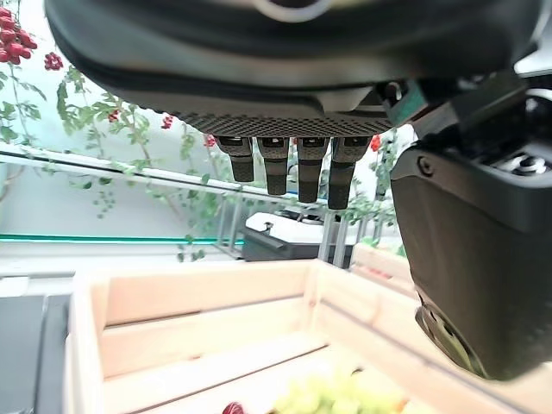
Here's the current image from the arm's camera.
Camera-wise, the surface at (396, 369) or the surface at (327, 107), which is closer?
the surface at (327, 107)

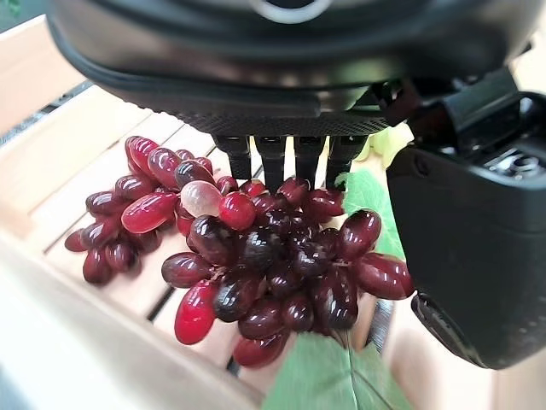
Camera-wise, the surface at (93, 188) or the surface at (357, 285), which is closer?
the surface at (357, 285)

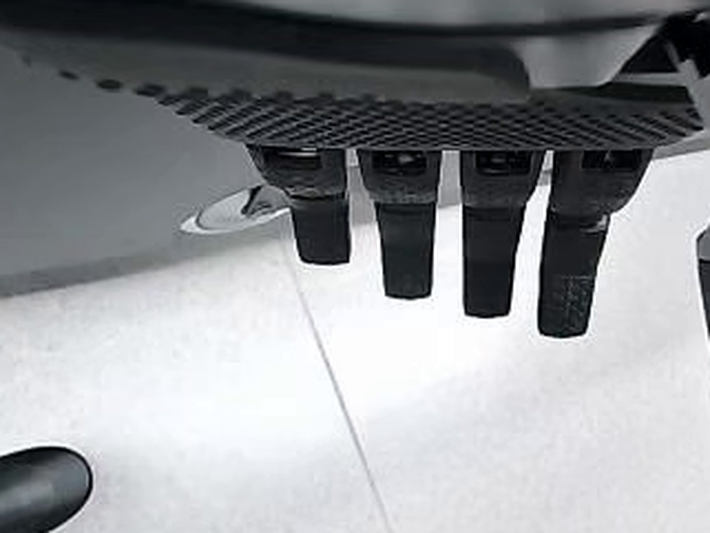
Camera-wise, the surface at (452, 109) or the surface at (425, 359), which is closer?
the surface at (452, 109)

